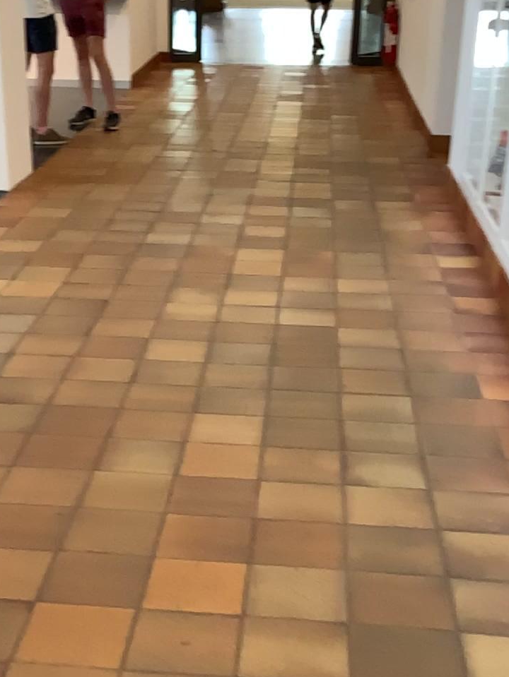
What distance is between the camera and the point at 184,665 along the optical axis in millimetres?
2469

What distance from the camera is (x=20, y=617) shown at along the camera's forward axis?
8.57 feet

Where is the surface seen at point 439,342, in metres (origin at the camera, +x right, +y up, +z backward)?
(0.73, -0.02, -4.54)

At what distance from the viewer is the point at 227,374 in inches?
163

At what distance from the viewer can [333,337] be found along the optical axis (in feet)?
15.0

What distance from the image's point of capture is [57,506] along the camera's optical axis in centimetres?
314

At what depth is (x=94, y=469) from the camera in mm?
3371

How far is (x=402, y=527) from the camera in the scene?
10.2ft

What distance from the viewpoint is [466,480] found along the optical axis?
134 inches

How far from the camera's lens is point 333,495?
3.27m
